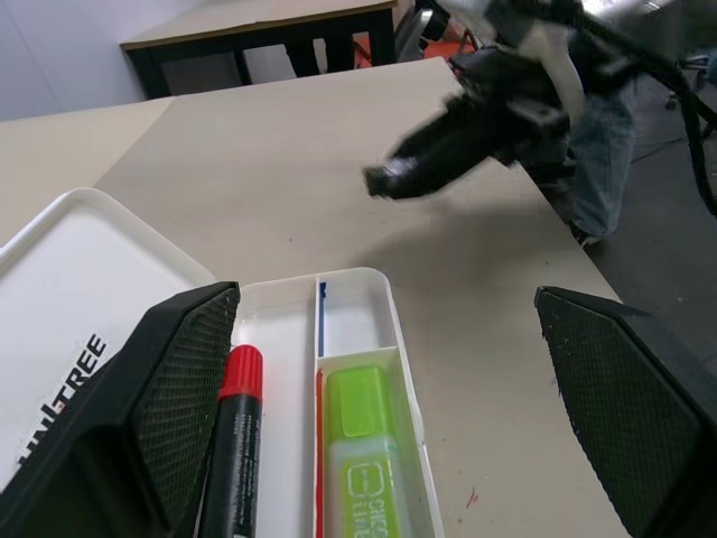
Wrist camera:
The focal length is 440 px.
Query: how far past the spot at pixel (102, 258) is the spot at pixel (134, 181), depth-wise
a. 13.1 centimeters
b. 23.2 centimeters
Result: b. 23.2 centimeters
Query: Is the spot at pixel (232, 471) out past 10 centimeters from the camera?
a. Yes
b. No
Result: a. Yes
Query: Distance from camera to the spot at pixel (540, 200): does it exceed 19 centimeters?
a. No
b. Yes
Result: b. Yes
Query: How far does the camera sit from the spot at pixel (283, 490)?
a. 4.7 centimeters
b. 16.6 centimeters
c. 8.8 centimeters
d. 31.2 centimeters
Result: b. 16.6 centimeters
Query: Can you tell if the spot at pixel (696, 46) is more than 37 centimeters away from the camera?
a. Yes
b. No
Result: b. No
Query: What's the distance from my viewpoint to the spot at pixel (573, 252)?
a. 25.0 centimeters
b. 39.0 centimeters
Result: a. 25.0 centimeters
